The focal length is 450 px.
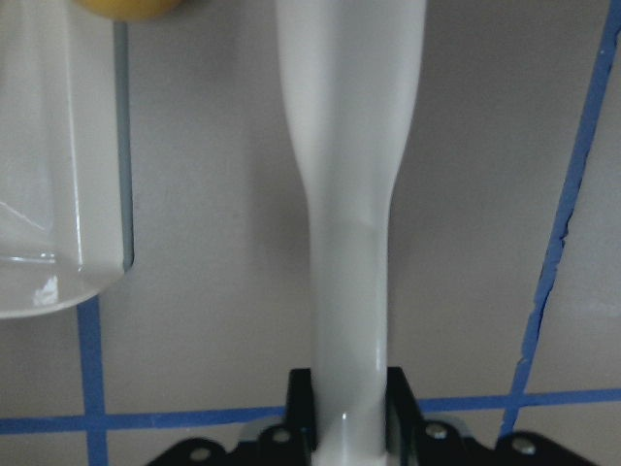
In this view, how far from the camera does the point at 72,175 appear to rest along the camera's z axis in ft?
0.620

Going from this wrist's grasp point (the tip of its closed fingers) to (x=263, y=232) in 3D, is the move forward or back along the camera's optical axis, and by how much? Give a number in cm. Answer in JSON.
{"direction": "forward", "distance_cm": 5.3}

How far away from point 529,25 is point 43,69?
209 mm

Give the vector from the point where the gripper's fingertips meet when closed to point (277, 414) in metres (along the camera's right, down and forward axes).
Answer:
(-0.032, 0.041, 0.086)

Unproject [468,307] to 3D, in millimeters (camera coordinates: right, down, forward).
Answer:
(83, 42, 246)

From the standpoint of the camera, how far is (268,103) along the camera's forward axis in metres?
0.194

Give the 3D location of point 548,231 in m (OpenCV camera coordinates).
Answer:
(0.125, 0.001, 0.240)

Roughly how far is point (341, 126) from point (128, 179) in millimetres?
116

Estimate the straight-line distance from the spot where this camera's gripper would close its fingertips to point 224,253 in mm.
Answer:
90

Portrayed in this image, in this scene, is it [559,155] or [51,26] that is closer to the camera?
[51,26]

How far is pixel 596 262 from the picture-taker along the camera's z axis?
0.252 m

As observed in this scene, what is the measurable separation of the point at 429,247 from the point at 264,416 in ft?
0.418

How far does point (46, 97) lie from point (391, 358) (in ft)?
0.676

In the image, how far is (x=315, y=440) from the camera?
131 millimetres

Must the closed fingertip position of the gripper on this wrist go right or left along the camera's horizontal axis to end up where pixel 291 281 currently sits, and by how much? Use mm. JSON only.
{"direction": "left", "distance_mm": 23}

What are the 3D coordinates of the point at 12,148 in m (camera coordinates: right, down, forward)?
(-0.124, -0.033, 0.182)

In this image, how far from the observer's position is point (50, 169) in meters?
0.187

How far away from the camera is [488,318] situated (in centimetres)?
25.1

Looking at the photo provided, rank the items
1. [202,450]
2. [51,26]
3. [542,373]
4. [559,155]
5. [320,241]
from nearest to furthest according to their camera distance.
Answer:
[202,450], [320,241], [51,26], [559,155], [542,373]

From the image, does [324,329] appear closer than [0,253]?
Yes

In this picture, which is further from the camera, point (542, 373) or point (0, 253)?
point (542, 373)

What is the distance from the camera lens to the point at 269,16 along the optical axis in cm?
18.4

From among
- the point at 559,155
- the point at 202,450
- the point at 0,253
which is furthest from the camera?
the point at 559,155

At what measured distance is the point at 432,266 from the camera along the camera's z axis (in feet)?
0.768

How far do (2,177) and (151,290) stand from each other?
0.078 m

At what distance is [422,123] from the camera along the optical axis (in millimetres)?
210

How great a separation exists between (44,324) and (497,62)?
0.242 m
